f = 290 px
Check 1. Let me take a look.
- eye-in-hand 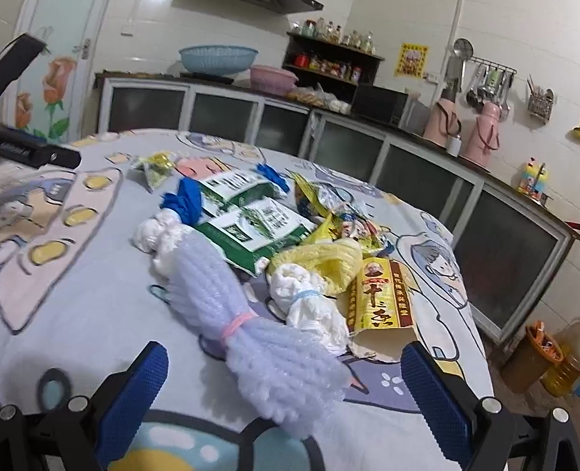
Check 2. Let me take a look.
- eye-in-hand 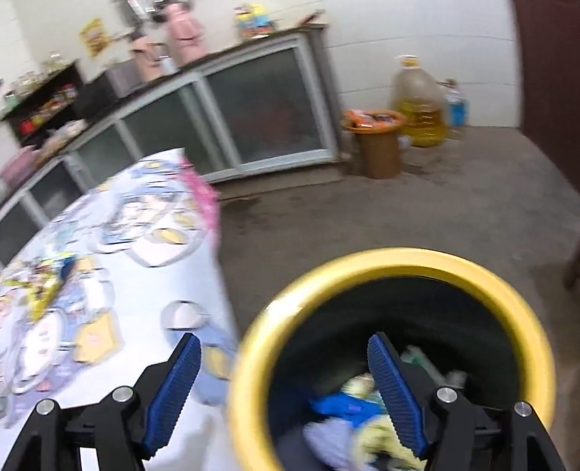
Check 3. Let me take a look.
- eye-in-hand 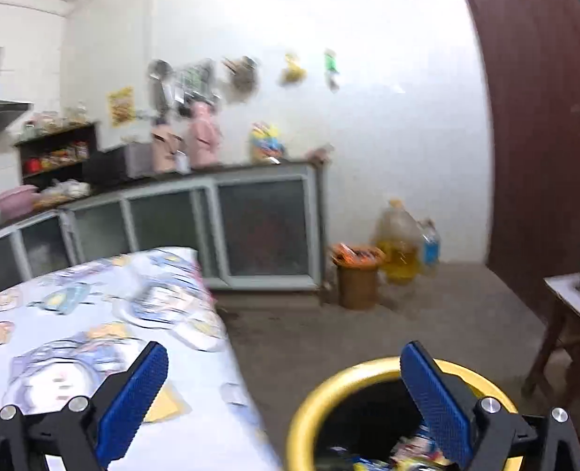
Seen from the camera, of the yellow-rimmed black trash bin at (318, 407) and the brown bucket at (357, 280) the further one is the brown bucket.
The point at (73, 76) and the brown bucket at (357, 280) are two thousand nine hundred eighty-six millimetres apart.
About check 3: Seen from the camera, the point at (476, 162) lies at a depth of one thousand six hundred four millimetres.
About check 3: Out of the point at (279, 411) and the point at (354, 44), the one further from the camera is the point at (354, 44).
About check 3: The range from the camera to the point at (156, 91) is one thousand seven hundred eighty-six millimetres.
